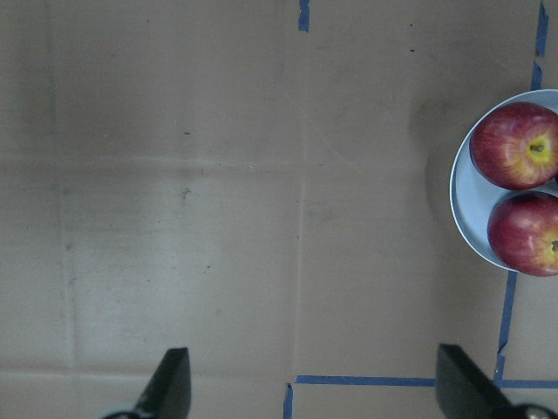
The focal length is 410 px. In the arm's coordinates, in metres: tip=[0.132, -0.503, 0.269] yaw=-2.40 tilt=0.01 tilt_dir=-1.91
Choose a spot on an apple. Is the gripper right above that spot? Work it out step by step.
Apple: pixel (514, 143)
Spot straight below the gripper: (291, 240)
Gap right in the image ≈ 0.189 m
Gap up in the image ≈ 0.093 m
Image right, in the arm's axes = (cos(yaw), sin(yaw)) = (cos(-2.40), sin(-2.40)) = (-0.737, -0.675)
Image up, in the arm's axes = (-sin(yaw), cos(yaw)) = (0.675, -0.737)
Move = gap right * image right + gap up * image up = 0.189 * (-0.737, -0.675) + 0.093 * (0.675, -0.737) = (-0.077, -0.196) m
New position = tip + move = (0.132, -0.503) + (-0.077, -0.196) = (0.055, -0.699) m
Distance to move = sqrt((-0.077)^2 + (-0.196)^2) = 0.211 m
Lined up (within 0.02 m)? 0.211 >= 0.02, so no
